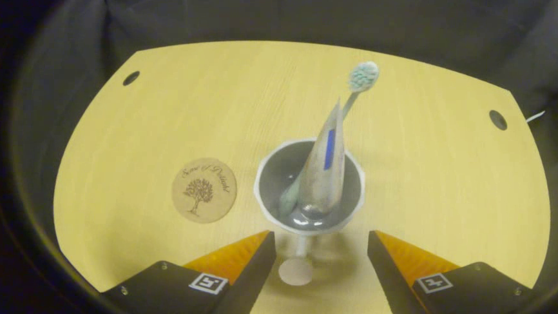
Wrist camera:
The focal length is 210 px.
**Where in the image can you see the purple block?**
There isn't a purple block in this view.

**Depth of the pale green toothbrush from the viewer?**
0.101 meters

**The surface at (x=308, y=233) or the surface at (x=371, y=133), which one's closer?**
the surface at (x=308, y=233)

